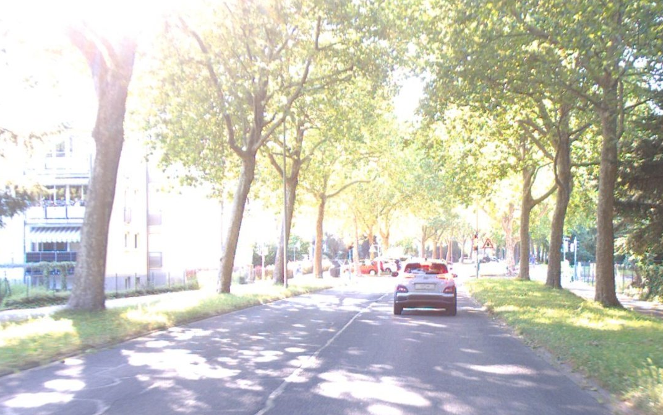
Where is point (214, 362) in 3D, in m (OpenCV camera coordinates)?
(-1.71, 2.17, 14.85)

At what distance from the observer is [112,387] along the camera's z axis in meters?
11.9

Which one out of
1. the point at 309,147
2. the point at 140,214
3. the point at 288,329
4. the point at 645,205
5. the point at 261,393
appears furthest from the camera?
the point at 140,214

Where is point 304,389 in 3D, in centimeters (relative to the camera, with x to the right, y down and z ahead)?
(-31, 201, 1159)

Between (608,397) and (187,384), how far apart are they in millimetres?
4999

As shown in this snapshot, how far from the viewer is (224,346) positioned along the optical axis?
57.1 ft

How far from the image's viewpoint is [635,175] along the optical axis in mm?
31671

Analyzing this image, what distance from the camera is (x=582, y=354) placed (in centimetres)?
1437

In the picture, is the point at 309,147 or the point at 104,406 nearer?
the point at 104,406

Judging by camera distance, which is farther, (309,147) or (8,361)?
(309,147)

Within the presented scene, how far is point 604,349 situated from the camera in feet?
49.4

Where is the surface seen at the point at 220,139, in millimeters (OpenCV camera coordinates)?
(-4564, -2684, 42207)

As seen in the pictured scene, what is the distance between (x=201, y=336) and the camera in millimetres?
19551

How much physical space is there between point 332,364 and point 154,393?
353cm

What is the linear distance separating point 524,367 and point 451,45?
19264mm

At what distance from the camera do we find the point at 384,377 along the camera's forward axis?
41.9ft

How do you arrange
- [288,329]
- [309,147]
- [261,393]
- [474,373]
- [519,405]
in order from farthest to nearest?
[309,147], [288,329], [474,373], [261,393], [519,405]

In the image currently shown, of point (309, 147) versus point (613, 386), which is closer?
point (613, 386)

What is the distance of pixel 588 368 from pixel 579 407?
308 centimetres

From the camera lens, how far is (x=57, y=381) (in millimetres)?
12404

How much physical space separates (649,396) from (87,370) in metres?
7.65

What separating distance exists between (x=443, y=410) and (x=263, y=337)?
30.9ft

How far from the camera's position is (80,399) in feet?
35.9
